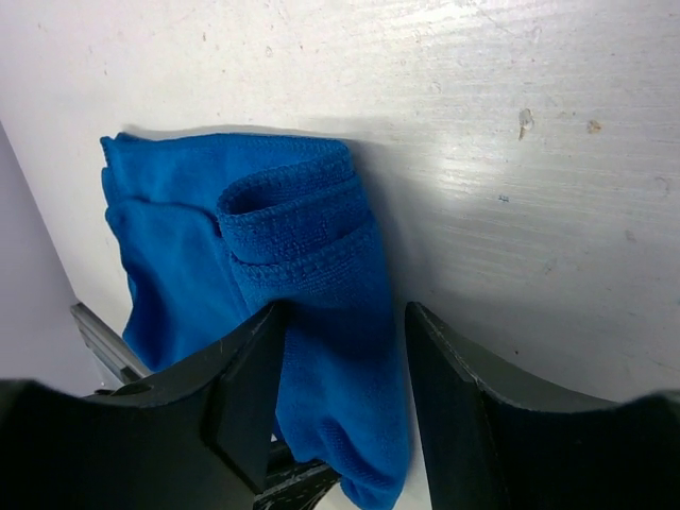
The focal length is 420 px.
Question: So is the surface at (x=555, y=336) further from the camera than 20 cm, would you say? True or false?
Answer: false

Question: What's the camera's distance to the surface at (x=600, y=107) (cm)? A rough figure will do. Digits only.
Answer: 9

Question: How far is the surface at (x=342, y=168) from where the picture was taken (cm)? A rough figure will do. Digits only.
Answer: 13

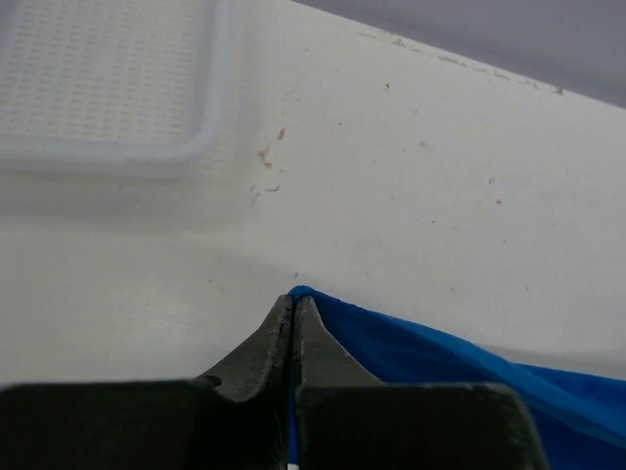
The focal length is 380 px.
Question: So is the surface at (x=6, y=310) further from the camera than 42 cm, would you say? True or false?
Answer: false

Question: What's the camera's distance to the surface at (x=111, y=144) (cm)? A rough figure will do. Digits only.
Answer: 26

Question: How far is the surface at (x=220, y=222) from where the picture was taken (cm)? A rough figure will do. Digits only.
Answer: 36

